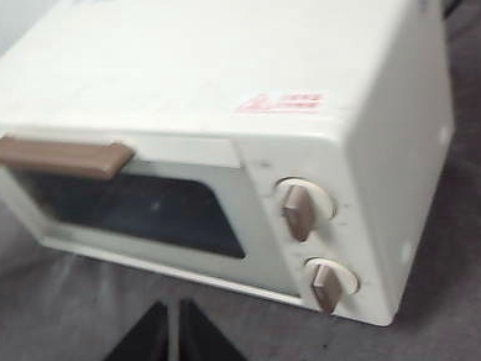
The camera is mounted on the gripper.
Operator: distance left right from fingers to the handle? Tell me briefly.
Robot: About 5.7 centimeters left, I think.
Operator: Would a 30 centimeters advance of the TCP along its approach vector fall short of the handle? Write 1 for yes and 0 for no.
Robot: 0
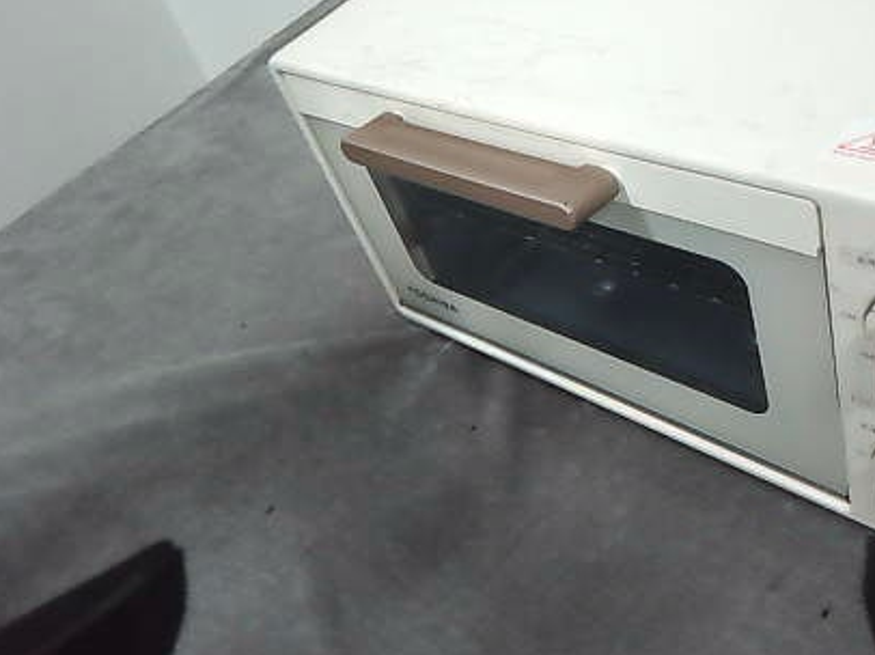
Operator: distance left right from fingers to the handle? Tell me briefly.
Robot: About 0.1 centimeters left, I think.
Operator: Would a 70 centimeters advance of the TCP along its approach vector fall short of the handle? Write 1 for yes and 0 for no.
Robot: 0
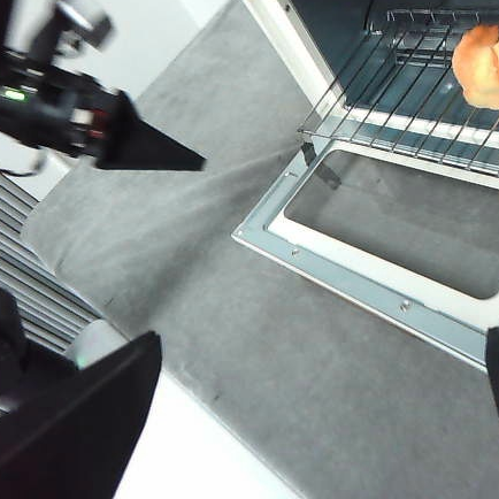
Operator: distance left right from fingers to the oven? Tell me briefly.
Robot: About 10.5 centimeters right, I think.
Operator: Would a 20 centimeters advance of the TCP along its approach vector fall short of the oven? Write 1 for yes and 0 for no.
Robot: 1
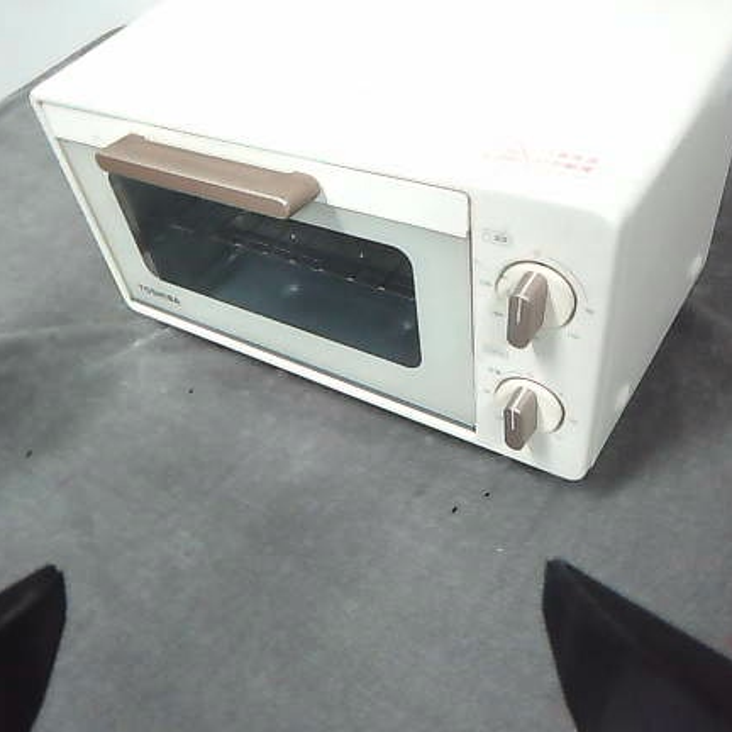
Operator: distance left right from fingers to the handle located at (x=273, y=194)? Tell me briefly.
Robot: About 1.5 centimeters left, I think.
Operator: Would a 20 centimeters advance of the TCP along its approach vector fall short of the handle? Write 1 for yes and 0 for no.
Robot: 1
